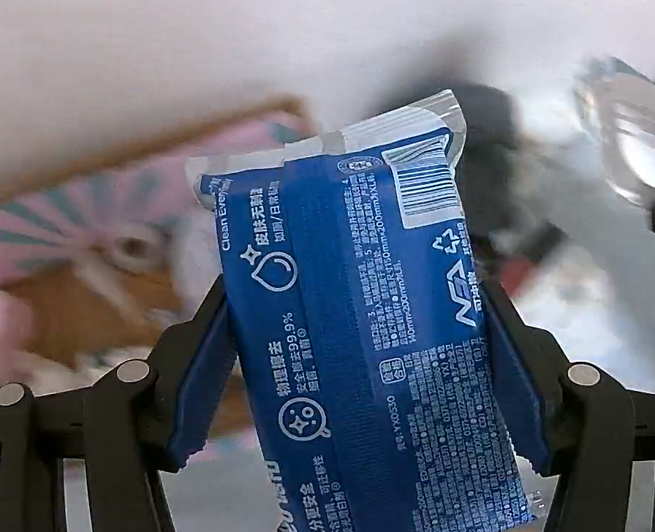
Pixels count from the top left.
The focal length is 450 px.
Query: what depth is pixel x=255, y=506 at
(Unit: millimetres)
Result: 301 millimetres
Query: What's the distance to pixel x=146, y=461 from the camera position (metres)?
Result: 0.063 metres
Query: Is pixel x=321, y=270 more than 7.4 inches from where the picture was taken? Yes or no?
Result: No
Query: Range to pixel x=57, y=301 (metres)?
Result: 0.283 metres
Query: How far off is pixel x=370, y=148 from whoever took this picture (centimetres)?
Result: 10.1 centimetres
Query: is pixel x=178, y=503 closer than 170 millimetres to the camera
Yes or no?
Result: No
